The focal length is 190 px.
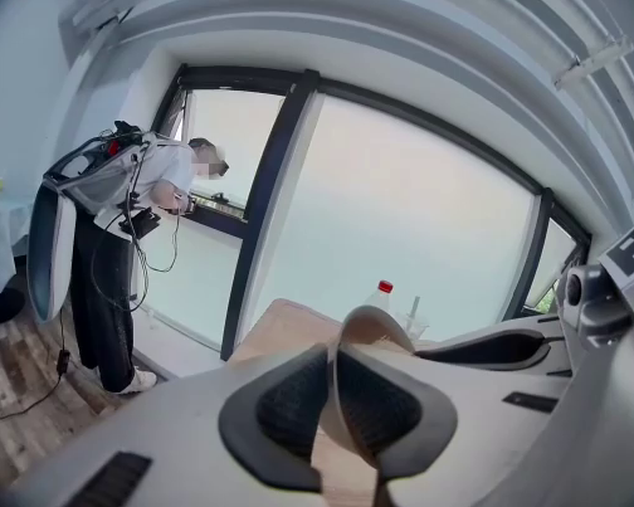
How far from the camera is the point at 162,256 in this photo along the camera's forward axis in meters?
1.028

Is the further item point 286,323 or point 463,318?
point 463,318

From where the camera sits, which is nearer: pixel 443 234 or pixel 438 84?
pixel 438 84

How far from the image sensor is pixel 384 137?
2.784 ft

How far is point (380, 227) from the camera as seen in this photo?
916 millimetres

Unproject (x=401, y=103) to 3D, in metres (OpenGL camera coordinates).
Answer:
(0.429, 0.772, -0.759)

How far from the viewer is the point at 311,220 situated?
945mm

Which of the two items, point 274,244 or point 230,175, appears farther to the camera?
point 230,175

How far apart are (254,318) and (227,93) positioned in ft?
4.580

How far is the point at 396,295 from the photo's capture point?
95.7 cm

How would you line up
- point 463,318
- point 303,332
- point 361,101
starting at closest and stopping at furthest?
point 303,332 → point 361,101 → point 463,318

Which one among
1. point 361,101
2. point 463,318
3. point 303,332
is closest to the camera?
point 303,332

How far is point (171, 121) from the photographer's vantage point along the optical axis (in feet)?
2.975

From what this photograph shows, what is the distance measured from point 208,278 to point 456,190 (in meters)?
1.470

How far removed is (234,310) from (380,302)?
80.4cm

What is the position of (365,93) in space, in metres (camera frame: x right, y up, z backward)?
(0.239, 0.819, -0.769)

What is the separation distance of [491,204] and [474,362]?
1.207m

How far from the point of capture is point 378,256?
36.91 inches

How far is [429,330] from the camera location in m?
0.967

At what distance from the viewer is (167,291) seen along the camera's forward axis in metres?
1.063

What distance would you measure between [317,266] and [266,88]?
3.278 ft

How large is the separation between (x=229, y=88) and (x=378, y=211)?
1.084 meters

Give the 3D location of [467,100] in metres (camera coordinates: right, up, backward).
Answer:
(0.640, 0.661, -0.529)
